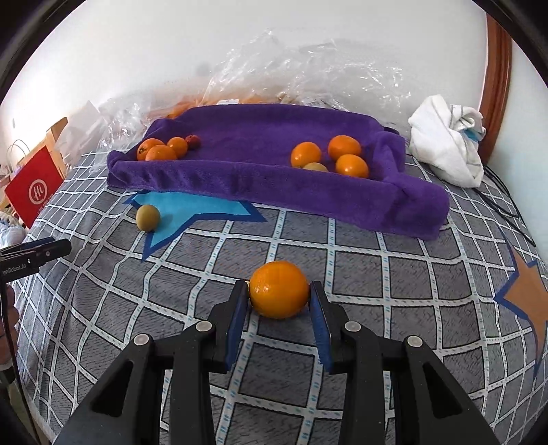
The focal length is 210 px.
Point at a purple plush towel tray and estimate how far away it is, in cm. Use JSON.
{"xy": [274, 191], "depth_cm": 17.9}
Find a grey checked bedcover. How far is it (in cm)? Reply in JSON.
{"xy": [102, 291], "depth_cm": 12.7}
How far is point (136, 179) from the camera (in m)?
0.208
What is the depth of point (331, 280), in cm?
13.9
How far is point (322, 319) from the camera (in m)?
0.085
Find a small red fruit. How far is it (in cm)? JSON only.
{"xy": [193, 141], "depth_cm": 26.0}
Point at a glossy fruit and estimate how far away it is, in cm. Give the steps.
Location: (279, 289)
Edges: (277, 260), (280, 319)
Span in the image = sqrt((280 - 277)^2 + (319 - 260)^2) = 59 px
Actual span: about 3.3 cm
Depth = focal length * actual span / span in the image = 210 * 3.3 / 59 = 11.7 cm
